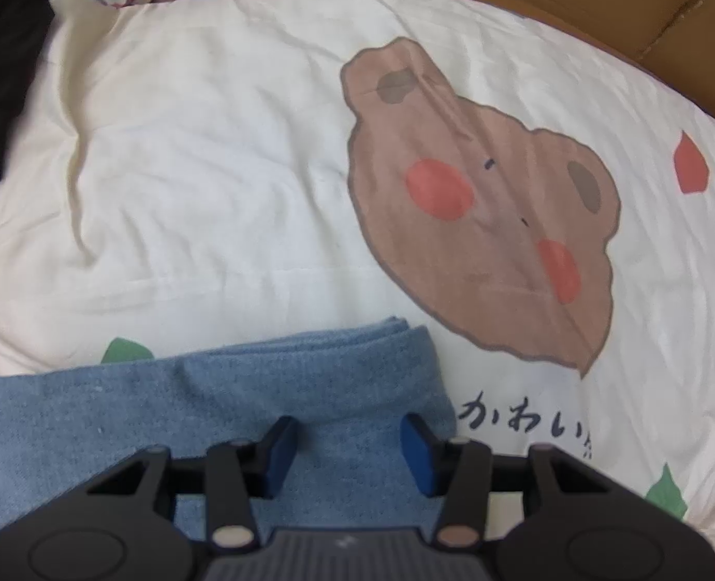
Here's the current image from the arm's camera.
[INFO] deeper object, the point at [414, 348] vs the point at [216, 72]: point at [216, 72]
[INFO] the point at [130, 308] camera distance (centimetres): 16.6
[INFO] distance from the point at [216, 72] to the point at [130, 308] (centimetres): 15.2
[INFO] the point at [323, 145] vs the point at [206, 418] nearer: point at [206, 418]
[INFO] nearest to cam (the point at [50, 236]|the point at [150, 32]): point at [50, 236]
